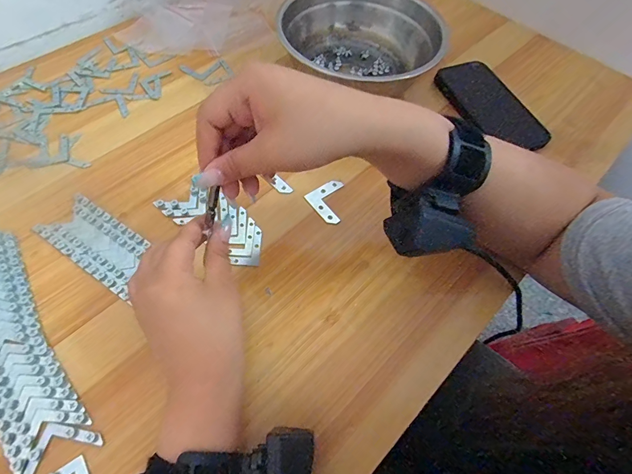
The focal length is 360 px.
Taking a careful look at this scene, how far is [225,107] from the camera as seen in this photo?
209 millimetres

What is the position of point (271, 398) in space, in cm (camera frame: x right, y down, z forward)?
(-3.5, 12.1, 26.5)

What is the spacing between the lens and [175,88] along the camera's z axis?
16.91 inches

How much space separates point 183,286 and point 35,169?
0.265 meters

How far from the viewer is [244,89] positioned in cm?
20.2

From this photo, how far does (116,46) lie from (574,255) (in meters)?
0.558

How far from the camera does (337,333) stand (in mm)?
301

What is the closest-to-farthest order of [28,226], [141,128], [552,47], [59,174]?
[28,226] < [59,174] < [141,128] < [552,47]

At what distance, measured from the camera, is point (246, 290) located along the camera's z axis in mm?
310

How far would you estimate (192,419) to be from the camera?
0.208 m

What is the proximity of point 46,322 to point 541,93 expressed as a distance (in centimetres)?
61.0

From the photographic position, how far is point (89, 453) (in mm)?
240

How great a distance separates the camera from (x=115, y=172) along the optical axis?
364 mm

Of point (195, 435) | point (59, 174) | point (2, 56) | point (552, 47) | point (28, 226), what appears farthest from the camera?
point (552, 47)

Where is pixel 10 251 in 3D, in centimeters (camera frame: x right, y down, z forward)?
(-27.9, 1.3, 30.5)

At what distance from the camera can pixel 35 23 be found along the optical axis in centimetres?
43.3

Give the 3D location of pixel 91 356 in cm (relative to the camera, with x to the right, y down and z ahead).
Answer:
(-18.0, 9.6, 27.2)

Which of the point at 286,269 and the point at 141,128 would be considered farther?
the point at 141,128

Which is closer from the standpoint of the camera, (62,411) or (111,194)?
(62,411)

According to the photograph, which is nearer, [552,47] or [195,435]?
[195,435]

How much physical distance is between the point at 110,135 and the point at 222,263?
0.245 metres

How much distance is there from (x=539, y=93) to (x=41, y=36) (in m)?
0.659

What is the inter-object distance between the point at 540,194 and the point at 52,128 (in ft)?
1.587
